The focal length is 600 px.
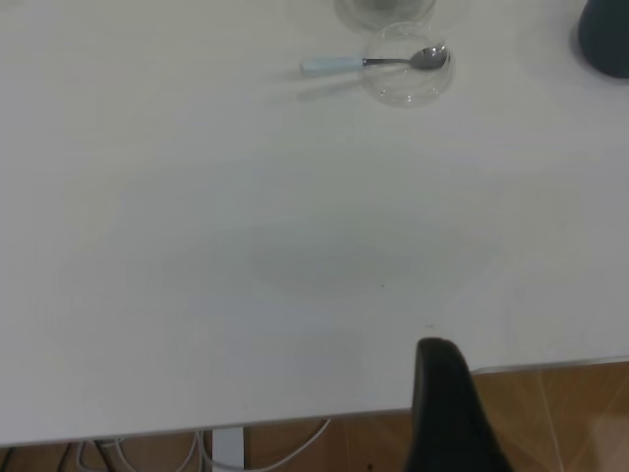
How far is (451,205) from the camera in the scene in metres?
0.513

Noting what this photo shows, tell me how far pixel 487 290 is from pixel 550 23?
11.58 inches

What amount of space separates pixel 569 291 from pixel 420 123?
196 mm

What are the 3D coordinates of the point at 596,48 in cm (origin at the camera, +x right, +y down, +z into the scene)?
(25.0, -17.8, 55.4)

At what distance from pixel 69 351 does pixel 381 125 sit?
32.7cm

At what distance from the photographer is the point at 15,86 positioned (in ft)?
1.936

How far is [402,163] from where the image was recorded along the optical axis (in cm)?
53.4

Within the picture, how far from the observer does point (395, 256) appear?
1.622ft

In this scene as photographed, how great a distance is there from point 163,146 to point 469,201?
0.914ft

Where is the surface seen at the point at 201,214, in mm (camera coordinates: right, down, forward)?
(-103, -25, 521)

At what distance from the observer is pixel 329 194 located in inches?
20.62

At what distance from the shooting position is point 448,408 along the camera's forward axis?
9.6cm

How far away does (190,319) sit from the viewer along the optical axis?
18.92 inches

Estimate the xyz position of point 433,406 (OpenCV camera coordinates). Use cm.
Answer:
(2.0, 2.9, 10.6)

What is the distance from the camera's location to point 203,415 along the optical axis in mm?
446

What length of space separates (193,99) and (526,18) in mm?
335

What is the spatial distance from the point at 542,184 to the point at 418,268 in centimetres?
13.5

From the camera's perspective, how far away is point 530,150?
0.534 metres
